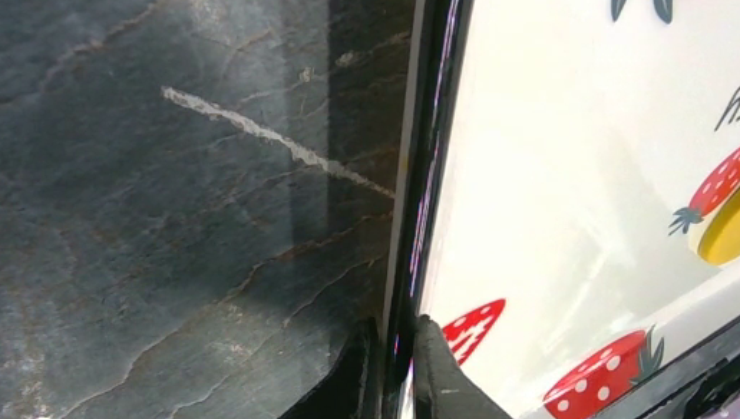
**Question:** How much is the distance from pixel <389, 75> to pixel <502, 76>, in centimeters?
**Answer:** 2.2 cm.

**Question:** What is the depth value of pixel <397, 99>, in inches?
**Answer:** 4.3 in.

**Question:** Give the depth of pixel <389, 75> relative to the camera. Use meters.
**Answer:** 0.106 m.

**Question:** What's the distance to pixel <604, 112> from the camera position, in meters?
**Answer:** 0.136 m.

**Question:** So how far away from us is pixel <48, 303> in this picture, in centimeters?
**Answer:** 9.8 cm.

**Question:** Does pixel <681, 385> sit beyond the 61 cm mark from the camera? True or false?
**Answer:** False.

